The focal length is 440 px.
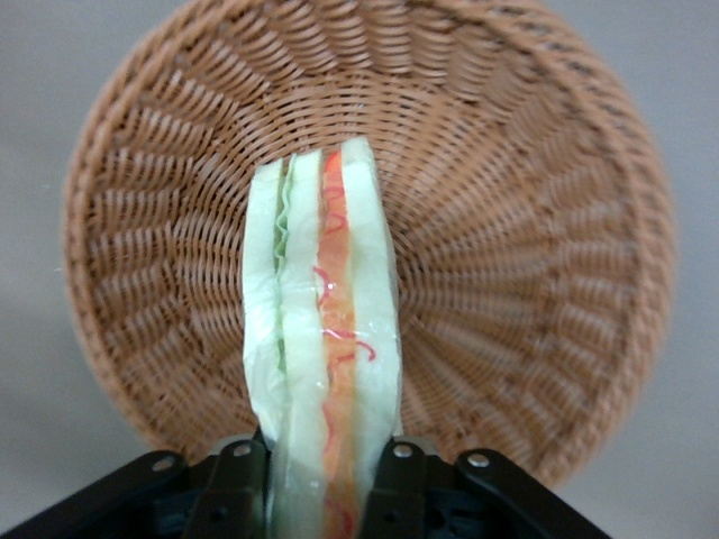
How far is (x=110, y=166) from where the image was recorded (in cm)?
20.8

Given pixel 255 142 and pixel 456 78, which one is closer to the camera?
pixel 456 78

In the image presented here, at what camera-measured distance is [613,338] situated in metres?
0.21

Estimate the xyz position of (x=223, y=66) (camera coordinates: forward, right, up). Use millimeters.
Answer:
(203, -65, 98)

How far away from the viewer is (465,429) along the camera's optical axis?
263 millimetres

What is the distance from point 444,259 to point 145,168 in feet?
0.54

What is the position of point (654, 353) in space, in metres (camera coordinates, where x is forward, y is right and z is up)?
(0.199, 0.134, -0.036)

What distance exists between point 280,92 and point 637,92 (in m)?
0.19

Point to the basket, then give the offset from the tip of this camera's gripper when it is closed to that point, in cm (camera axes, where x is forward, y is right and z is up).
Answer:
[539, 258], offset (7.3, 10.9, 6.1)

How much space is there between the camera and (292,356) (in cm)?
13.4

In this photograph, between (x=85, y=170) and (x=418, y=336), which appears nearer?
(x=85, y=170)

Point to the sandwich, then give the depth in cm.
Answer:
[327,338], 13.5 cm

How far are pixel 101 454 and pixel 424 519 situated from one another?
12.66 inches

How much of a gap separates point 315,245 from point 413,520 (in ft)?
0.30

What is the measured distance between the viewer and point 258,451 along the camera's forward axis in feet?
0.39

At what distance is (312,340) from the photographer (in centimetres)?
13.5

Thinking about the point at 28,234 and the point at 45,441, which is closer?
the point at 28,234

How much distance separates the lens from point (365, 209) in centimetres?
15.5

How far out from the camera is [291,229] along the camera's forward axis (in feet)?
0.50
